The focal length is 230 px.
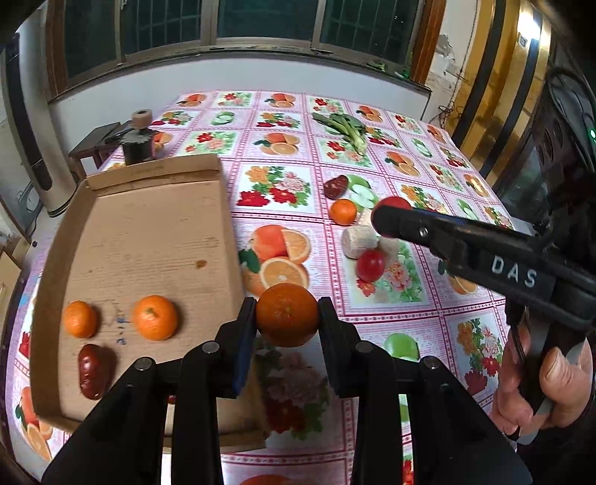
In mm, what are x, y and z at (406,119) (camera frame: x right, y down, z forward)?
(369, -382, 559)

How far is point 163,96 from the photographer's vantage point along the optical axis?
1.05 metres

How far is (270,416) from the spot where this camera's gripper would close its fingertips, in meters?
0.10

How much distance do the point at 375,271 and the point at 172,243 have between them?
0.20 m

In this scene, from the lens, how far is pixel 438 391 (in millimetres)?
49

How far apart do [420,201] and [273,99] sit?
44.9 cm

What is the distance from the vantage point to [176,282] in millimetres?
193

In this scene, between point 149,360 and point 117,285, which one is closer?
point 149,360

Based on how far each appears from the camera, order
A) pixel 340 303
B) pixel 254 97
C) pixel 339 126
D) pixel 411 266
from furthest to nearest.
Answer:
pixel 254 97 → pixel 339 126 → pixel 411 266 → pixel 340 303

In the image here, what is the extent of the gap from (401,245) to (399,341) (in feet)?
0.41

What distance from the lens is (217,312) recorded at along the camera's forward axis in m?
0.18

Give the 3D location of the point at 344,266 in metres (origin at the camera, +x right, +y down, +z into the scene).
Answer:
(0.060, 0.023, 0.233)

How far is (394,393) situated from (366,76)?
4.799ft

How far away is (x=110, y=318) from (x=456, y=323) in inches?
14.14

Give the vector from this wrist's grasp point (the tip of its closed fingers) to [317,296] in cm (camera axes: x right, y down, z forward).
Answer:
(2.9, 1.3, 7.8)

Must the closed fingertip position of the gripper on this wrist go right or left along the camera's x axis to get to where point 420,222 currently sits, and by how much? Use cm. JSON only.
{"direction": "right", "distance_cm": 7.1}

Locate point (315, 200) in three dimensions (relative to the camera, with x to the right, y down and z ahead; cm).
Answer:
(3.8, -5.7, 29.2)

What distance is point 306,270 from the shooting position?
0.23m

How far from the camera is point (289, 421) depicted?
0.14 m

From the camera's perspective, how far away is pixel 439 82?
0.94 m

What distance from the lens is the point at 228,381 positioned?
66 mm

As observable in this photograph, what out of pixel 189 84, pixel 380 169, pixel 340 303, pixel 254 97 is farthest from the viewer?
pixel 189 84

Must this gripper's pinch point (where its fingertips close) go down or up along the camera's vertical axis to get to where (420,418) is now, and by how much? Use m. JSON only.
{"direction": "down", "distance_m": 0.020}

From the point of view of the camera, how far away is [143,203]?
249mm

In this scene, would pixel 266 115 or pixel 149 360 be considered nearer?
pixel 149 360

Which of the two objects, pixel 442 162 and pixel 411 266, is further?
pixel 442 162

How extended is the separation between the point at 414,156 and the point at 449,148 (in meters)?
0.23
